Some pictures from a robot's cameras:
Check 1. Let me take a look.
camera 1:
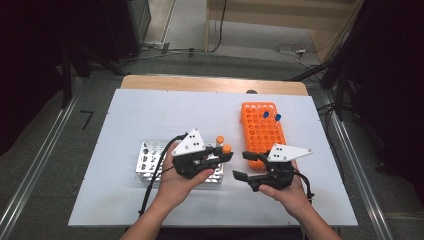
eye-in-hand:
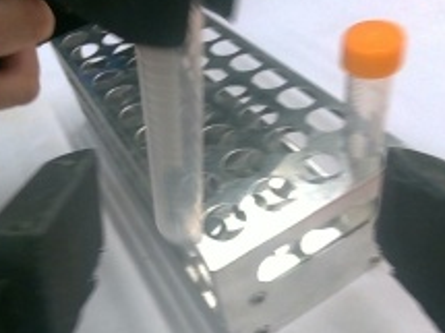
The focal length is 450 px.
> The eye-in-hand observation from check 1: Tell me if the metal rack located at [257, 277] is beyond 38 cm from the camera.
no
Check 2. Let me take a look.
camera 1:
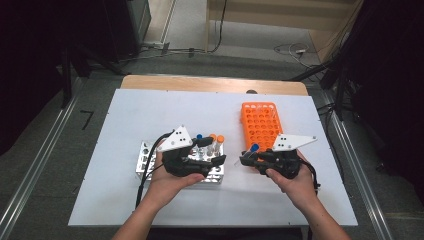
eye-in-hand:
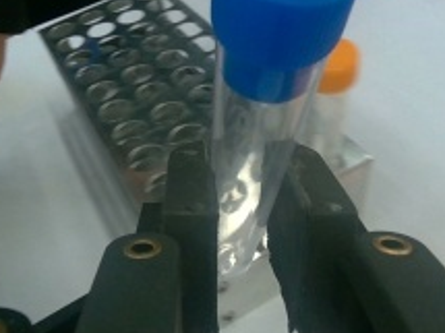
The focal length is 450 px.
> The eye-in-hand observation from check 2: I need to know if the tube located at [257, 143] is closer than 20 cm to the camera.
yes
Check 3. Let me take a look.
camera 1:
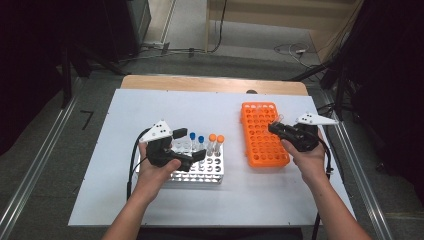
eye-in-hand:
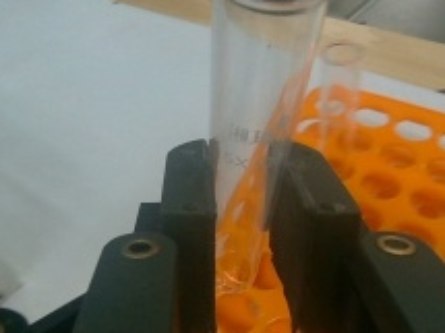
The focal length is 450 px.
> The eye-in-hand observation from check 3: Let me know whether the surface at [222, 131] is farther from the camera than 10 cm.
no
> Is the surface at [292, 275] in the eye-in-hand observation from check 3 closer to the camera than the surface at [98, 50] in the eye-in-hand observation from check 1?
yes
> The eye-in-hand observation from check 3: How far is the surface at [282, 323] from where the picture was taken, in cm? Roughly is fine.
17
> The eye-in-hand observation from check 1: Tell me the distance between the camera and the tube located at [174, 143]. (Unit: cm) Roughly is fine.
11
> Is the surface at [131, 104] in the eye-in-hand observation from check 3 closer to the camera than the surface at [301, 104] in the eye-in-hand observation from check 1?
no
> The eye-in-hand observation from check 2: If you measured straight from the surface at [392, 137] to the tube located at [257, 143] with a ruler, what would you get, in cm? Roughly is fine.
26
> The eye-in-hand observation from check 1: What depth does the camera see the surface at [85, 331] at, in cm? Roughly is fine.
23
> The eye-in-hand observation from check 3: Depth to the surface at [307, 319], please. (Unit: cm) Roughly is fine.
8
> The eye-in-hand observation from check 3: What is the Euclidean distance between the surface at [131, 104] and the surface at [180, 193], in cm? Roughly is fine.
28
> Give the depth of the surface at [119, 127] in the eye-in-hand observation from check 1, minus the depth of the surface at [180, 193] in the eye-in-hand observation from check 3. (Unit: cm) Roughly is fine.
15
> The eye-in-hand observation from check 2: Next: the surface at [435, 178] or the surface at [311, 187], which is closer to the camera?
surface at [311, 187]
